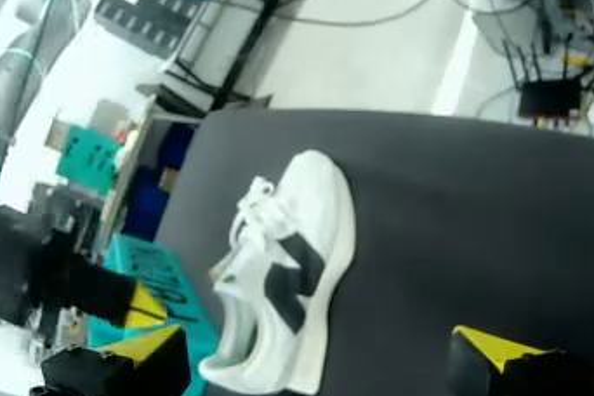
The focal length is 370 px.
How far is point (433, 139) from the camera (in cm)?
36.7
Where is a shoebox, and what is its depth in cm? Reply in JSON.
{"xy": [132, 254], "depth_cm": 70.3}
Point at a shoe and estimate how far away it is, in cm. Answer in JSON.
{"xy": [287, 263], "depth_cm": 35.8}
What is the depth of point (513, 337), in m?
0.238
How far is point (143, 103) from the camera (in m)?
2.872
